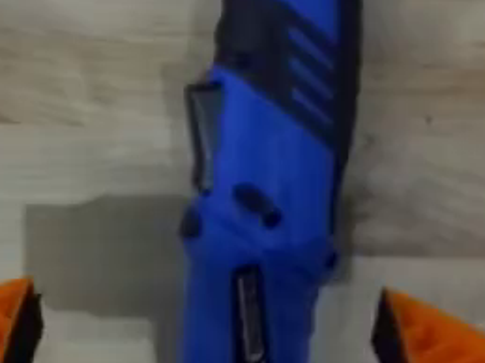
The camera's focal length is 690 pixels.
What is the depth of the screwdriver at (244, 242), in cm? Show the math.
Actual size: about 5.2 cm
Edge pixels: (183, 240), (336, 247)
Size in pixels = sqrt((336 - 183)^2 + (247 - 240)^2) = 153 px
Depth = focal length * actual size / size in pixels = 690 * 5.2 / 153 = 23.5 cm
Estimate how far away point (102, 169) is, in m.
0.26
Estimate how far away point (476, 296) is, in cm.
27.3
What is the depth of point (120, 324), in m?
0.27
